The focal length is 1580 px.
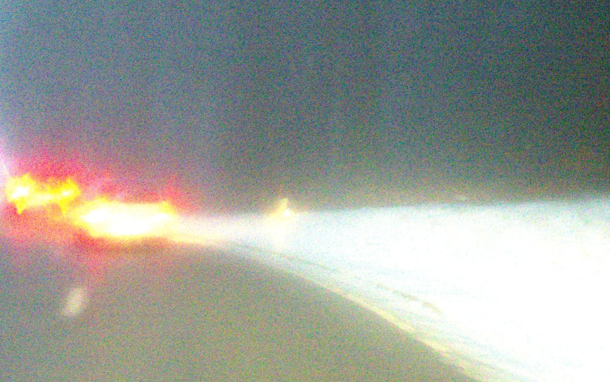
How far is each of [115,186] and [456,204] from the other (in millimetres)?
6828

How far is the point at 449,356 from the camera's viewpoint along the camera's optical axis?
1296cm

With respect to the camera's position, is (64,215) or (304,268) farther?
(64,215)

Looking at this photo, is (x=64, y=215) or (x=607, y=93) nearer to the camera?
(x=607, y=93)

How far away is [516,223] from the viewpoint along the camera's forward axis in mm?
24155

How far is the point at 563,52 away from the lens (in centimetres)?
2898

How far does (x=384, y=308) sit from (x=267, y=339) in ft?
11.9

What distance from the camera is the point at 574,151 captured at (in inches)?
1104

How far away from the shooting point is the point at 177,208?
29694 mm

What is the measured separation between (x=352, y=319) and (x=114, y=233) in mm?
13779

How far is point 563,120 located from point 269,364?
16.7m

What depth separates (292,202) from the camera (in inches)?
1183

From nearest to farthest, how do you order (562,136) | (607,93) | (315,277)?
(315,277) → (607,93) → (562,136)

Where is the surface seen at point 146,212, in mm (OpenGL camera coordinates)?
(-2954, -407, -29466)

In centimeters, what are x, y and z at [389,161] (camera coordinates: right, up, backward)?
(246, 85, -4578)

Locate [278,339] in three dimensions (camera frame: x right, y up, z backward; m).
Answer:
(-0.23, -1.28, -13.81)

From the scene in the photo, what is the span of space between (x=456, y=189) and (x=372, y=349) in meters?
18.4

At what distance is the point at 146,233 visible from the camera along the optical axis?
29.4m

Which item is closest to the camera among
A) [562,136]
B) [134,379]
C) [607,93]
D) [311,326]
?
[134,379]

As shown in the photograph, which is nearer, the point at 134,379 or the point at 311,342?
the point at 134,379

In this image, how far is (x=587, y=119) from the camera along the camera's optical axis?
25.3m

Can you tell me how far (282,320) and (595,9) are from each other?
13968 millimetres

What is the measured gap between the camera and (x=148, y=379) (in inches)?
449
